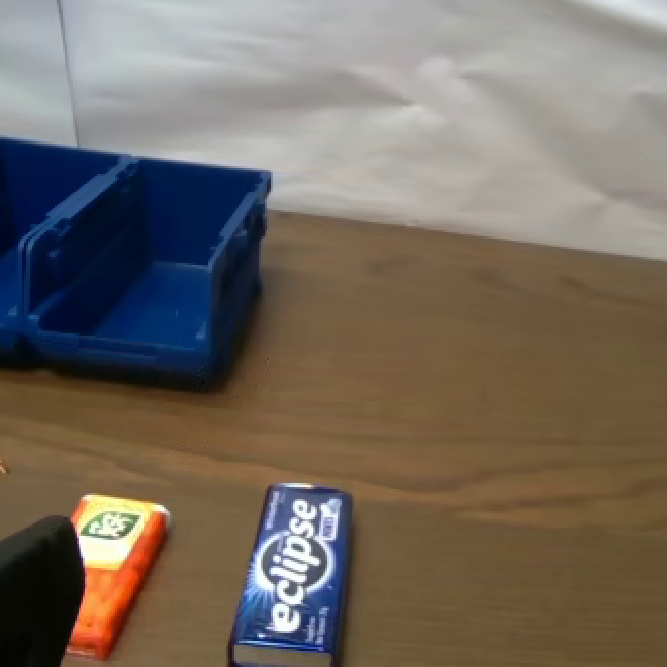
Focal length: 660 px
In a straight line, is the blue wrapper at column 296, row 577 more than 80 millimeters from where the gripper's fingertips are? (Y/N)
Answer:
Y
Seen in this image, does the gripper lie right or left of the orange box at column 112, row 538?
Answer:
right
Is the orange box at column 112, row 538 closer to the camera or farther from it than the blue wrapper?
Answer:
closer
